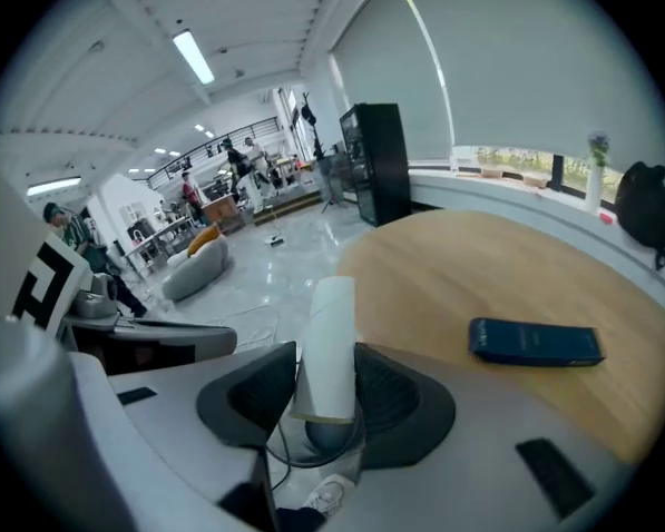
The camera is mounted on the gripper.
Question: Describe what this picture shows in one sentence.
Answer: A wide-angle view from a gripper holding a white cylindrical object beside a round wooden table with a dark blue box on it, in a bright open room with people in the background.

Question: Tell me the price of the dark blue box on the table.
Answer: Can't tell from the photo.

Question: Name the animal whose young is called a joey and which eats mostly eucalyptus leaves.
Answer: The koala

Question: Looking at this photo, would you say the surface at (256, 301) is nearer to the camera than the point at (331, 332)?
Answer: No.

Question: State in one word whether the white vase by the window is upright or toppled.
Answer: Upright

